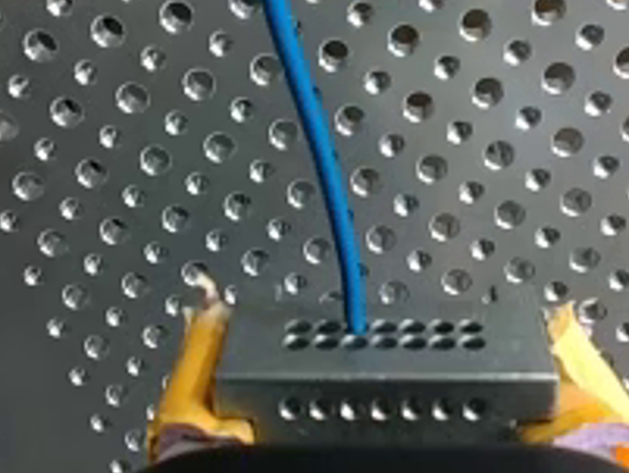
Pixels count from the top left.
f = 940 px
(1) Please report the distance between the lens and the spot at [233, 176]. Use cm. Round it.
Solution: 28 cm from the camera.
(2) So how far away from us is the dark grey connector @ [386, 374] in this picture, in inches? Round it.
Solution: The dark grey connector @ [386, 374] sits about 4 in away.
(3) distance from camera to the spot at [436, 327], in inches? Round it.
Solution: 5 in.
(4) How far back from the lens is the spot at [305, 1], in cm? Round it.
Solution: 26 cm, roughly.
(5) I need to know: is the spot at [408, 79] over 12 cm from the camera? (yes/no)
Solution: yes
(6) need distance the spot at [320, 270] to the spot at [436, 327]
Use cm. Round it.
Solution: Approximately 18 cm.
